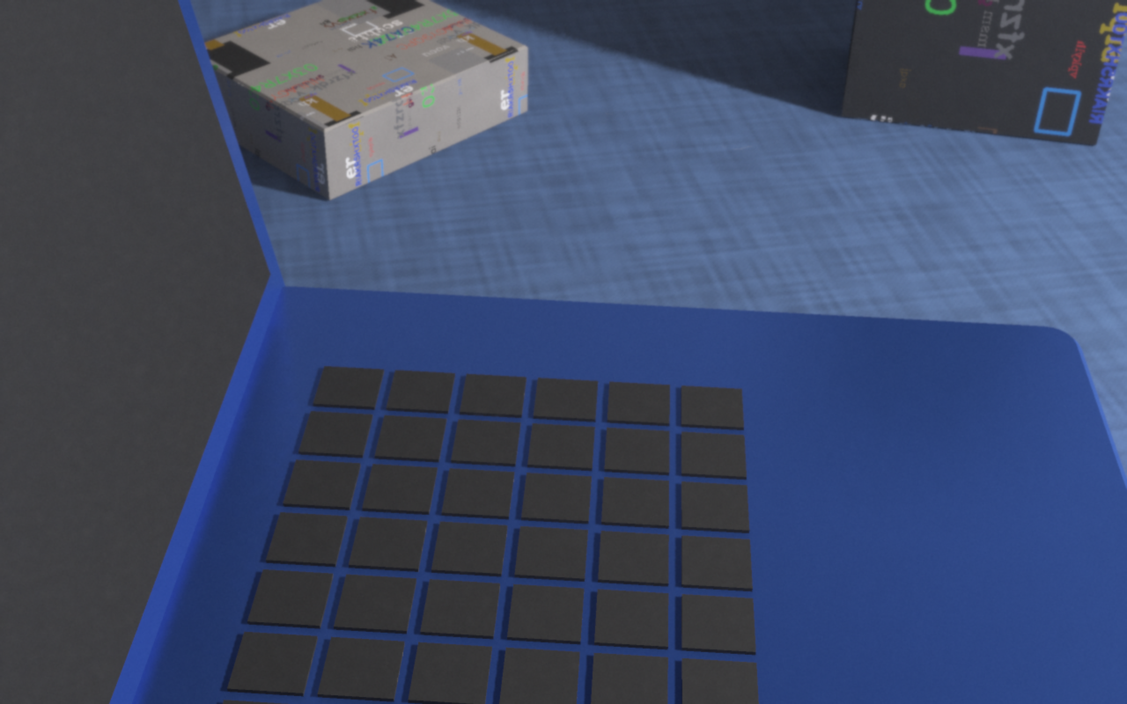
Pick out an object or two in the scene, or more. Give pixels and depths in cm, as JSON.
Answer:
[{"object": "box", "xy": [364, 87], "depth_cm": 51.0}]

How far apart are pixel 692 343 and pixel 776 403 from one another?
0.107 feet

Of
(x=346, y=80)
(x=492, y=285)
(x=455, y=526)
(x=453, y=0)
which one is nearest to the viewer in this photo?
(x=455, y=526)

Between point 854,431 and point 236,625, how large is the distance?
6.38 inches

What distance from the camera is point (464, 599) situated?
1.130ft

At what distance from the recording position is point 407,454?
0.383 meters

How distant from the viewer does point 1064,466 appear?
0.387 meters

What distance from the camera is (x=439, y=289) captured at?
46.3 cm

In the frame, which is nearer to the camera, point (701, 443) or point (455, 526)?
point (455, 526)

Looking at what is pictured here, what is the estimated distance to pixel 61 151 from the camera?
1.025 feet

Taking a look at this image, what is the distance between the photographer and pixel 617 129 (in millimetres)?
545

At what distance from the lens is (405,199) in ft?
1.654

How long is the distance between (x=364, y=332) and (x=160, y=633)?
11.6 centimetres

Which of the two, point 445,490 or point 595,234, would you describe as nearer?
point 445,490

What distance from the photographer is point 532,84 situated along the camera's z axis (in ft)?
1.873

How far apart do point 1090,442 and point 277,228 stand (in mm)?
252

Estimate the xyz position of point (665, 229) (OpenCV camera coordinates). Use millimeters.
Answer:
(32, -39, 493)

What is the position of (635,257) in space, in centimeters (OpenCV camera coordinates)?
(2.2, -2.9, 48.0)
